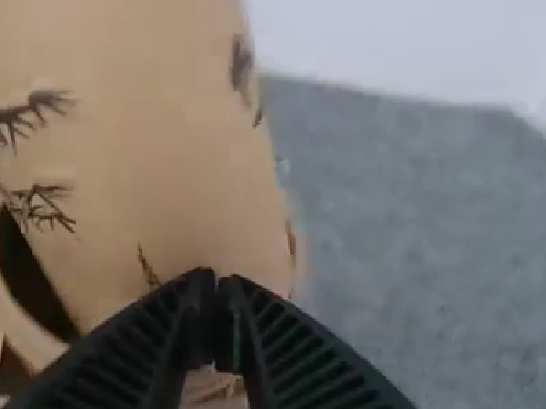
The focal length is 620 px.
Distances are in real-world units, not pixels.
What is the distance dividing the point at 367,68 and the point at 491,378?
276 mm

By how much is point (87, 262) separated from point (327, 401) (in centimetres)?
7.2

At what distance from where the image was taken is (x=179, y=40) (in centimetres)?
12.5

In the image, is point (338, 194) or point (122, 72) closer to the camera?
point (122, 72)

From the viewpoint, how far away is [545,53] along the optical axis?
56.7 cm

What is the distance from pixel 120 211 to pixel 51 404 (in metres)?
0.054

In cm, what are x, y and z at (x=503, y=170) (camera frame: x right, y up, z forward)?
(17.5, 2.6, 47.5)

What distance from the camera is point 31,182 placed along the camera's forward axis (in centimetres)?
13.3

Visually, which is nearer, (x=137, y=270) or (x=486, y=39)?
(x=137, y=270)

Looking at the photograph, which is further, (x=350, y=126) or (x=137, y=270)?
(x=350, y=126)

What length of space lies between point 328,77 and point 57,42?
0.425 m

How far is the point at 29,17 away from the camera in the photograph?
0.112m

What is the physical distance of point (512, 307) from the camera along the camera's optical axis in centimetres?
39.5

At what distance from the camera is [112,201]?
0.439 ft

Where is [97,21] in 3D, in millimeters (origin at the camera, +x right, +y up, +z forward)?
(-33, 35, 115)

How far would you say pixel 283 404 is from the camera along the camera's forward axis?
0.309 ft

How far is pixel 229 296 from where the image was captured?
122mm
